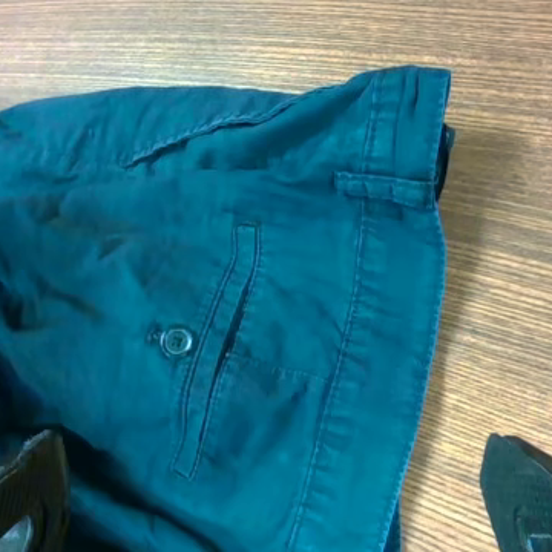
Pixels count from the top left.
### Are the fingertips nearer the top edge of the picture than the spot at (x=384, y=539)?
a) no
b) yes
b

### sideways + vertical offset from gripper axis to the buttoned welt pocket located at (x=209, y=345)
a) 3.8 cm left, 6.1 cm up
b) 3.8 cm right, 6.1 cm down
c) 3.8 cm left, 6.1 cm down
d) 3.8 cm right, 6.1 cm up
c

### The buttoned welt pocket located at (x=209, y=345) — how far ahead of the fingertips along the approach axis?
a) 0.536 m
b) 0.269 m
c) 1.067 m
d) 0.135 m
d

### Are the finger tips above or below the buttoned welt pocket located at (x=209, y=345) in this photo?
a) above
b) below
b

